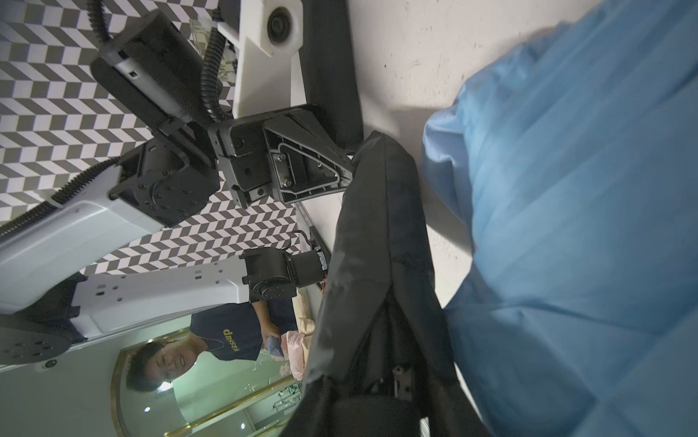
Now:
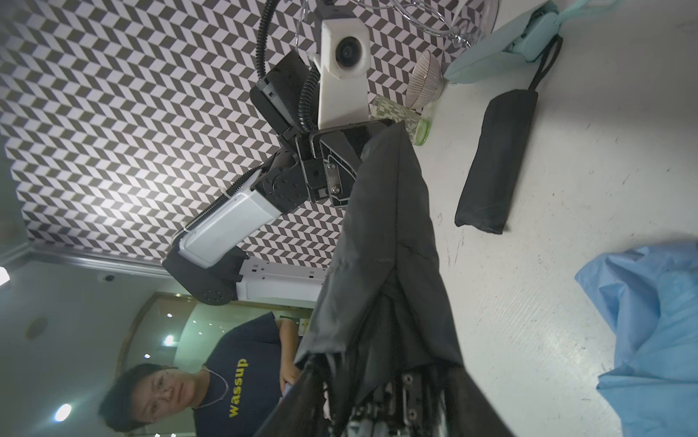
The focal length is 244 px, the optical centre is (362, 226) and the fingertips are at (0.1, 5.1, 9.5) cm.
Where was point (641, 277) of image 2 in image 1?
[463, 135]
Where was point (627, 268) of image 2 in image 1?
[447, 129]
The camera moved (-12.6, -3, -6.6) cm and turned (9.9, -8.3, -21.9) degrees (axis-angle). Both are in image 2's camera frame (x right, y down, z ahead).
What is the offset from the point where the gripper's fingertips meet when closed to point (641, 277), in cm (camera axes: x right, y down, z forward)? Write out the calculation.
In image 1: (463, 135)
Lens distortion: small
Without the rotation = (463, 135) rotated by (-9.9, 8.3, 21.9) degrees = (523, 226)
Disparity in x = 523 − 641 = -118 px
Pixels from centre = 523 − 362 = 161 px
Depth = (focal length × move right − pixels from centre × move ahead) / disparity = (244 × (-12.6) − 161 × (-6.6)) / (-118) = (-3074.4 − (-1062.6)) / (-118) = -2011.8 / (-118) = 17.0 cm
Right of the camera ≈ 19.4 cm
Down from the camera ≈ 3.3 cm
Offset = (right, down, depth) − fingertips = (19.4, 3.3, 17.0) − (0.1, 5.1, 9.5) = (19.3, -1.8, 7.5) cm
Is that point where the fingertips would close? no
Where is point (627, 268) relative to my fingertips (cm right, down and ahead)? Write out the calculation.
In image 1: (447, 129)
Lens distortion: small
Without the rotation = (447, 129) rotated by (-9.9, 8.3, 21.9) degrees = (508, 215)
Disparity in x = 508 − 627 = -119 px
Pixels from centre = 508 − 362 = 146 px
Depth = (focal length × move right − pixels from centre × move ahead) / disparity = (244 × (-12.6) − 146 × (-6.6)) / (-119) = (-3074.4 − (-963.6)) / (-119) = -2110.8 / (-119) = 17.7 cm
Right of the camera ≈ 19.2 cm
Down from the camera ≈ 2.8 cm
Offset = (right, down, depth) − fingertips = (19.2, 2.8, 17.7) − (0.1, 5.1, 9.5) = (19.1, -2.3, 8.2) cm
Is that point where the fingertips would close? no
